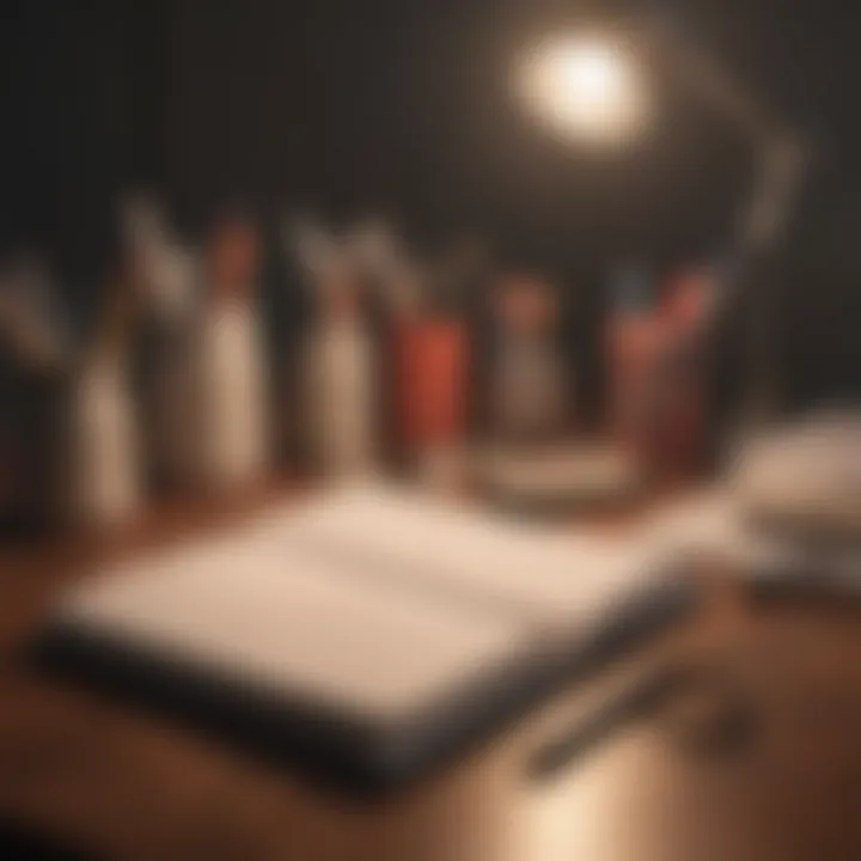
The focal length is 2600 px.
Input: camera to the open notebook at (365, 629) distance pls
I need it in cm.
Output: The depth is 144.0 centimeters.
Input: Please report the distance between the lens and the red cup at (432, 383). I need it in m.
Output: It's roughly 1.808 meters from the lens.
